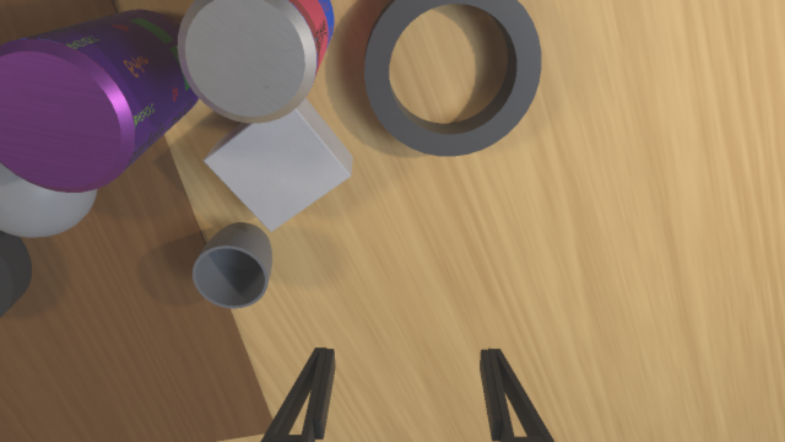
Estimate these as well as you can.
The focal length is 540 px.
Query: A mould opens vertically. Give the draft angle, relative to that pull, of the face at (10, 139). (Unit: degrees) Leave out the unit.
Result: 90
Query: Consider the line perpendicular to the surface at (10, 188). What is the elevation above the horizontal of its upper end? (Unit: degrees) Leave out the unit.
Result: 69
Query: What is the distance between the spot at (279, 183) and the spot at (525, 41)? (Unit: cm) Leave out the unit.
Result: 16.9
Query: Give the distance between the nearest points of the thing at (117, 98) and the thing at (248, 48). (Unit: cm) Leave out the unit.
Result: 3.1
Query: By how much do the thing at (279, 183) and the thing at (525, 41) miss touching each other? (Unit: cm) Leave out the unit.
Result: 3.3
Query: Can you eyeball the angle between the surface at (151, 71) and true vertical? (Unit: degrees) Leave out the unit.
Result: 0
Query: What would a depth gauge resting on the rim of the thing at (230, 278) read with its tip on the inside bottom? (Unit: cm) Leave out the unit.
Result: 3.9
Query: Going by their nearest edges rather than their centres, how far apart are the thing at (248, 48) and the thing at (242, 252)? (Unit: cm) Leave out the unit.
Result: 11.2
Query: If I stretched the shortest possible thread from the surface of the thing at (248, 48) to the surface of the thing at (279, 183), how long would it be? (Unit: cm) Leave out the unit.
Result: 1.2
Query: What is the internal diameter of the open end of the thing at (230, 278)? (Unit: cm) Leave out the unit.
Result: 4.5
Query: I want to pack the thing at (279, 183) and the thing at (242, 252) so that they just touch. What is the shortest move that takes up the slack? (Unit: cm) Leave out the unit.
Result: 1.7
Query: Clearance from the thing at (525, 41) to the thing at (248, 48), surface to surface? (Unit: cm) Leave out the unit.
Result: 2.1
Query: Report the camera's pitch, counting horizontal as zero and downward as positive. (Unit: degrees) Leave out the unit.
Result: 63
